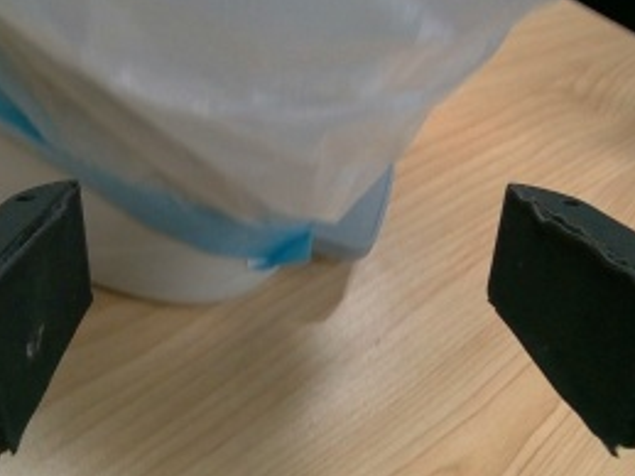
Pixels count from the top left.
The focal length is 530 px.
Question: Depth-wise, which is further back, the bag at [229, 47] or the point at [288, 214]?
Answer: Seen from the camera, of the bag at [229, 47] and the point at [288, 214] the further one is the point at [288, 214].

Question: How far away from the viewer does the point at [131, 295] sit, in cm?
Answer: From the viewpoint of this photo, the point at [131, 295] is 21.4 centimeters away.

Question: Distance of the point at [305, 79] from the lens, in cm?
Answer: Measured from the camera, the point at [305, 79] is 11.3 centimeters away.

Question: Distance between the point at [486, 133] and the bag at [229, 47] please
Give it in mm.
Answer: The actual distance between the point at [486, 133] and the bag at [229, 47] is close to 300 millimeters.

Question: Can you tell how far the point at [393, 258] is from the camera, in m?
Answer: From the lens, the point at [393, 258] is about 0.268 meters away.

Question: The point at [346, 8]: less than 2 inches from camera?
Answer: nope

